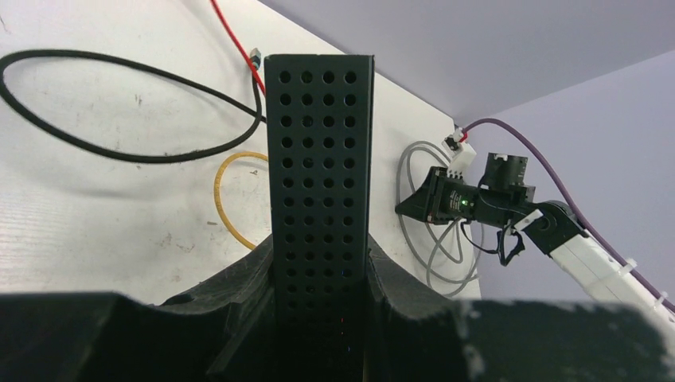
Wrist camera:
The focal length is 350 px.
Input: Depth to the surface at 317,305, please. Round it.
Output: 4 in
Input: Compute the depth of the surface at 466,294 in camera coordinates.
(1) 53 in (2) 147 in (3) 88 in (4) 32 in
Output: 4
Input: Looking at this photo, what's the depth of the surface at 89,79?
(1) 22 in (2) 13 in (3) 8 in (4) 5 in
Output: 2
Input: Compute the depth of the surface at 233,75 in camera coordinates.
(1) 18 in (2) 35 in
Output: 1
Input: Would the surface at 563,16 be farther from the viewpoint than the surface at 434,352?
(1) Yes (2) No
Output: 1
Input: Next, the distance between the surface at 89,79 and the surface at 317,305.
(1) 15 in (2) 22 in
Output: 1
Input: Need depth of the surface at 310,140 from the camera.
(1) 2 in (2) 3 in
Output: 2
